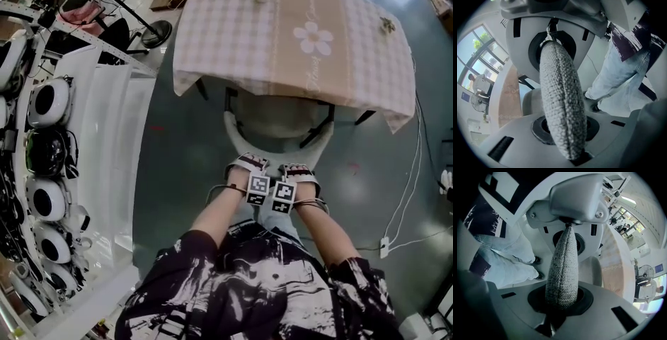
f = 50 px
Pixel column 600, row 64 has a depth from the camera of ninety-eight centimetres.
The photo places pixel column 592, row 55 at a depth of one hundred fourteen centimetres.
Along the camera's viewing axis, pixel column 596, row 48 is one hundred twenty-three centimetres out.
The direct distance between pixel column 604, row 55 and pixel column 600, row 64 works out to forty-four centimetres.
Pixel column 604, row 55 lies at roughly one hundred five centimetres from the camera.
The estimated distance from pixel column 596, row 48 to pixel column 592, row 55 is fifty centimetres.
